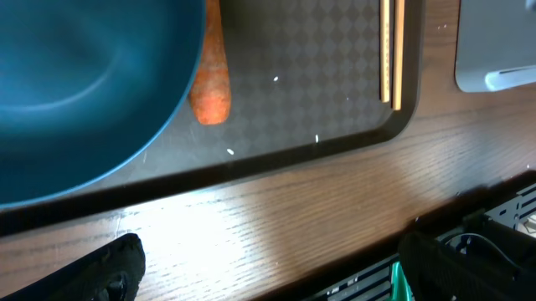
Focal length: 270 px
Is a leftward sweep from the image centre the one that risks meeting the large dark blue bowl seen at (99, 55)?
Yes.
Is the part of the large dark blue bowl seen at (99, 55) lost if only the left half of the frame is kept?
No.
